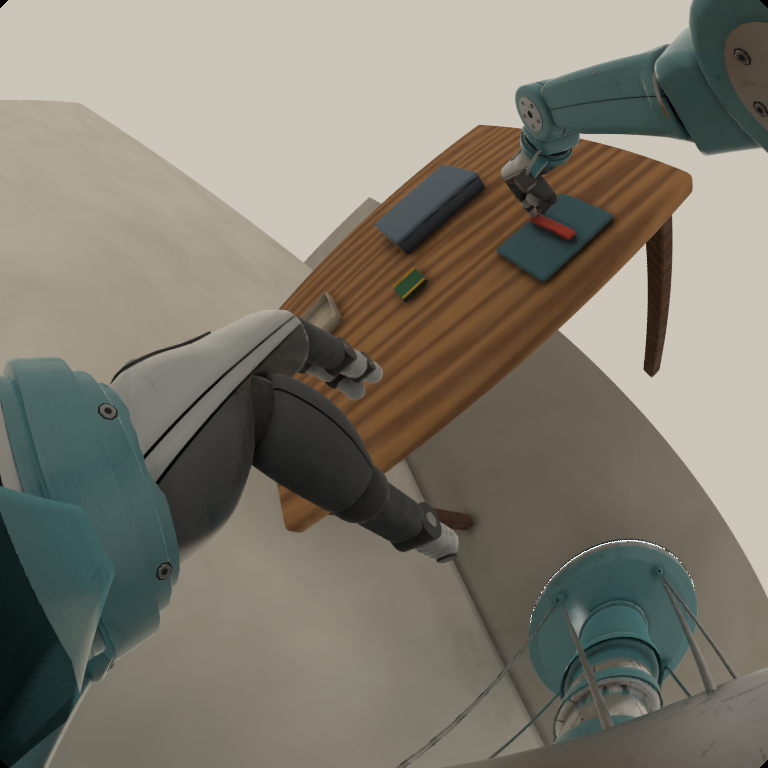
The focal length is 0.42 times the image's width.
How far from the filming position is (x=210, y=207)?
1677mm

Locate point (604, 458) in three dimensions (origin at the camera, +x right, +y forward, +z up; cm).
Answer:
(73.2, 88.4, -24.7)

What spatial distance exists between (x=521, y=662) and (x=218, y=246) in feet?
7.118

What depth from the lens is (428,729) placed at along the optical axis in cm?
41.0

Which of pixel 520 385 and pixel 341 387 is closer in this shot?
pixel 341 387

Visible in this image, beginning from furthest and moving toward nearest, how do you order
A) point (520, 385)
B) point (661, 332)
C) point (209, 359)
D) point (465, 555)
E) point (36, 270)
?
point (520, 385), point (465, 555), point (661, 332), point (36, 270), point (209, 359)

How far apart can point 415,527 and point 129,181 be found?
1837mm

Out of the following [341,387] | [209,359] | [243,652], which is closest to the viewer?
[209,359]

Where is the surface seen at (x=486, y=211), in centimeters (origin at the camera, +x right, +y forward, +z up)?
(20.4, 56.1, 34.4)

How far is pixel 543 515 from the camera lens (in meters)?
0.942

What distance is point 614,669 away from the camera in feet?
0.708

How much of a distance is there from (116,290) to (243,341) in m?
0.897

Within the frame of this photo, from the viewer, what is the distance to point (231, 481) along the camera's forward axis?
65 millimetres

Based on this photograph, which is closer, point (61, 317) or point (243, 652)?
point (243, 652)

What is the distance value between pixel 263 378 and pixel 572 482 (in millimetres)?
1121

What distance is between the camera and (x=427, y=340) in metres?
0.521

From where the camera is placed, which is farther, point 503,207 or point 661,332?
point 661,332

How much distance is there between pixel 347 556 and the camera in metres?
0.709

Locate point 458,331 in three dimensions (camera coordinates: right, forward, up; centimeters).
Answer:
(11.5, 48.7, 8.1)

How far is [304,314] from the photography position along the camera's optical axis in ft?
2.591

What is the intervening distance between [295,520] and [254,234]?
7.013 ft

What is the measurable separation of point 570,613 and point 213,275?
5.363 feet

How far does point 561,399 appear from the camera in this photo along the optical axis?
1068 mm
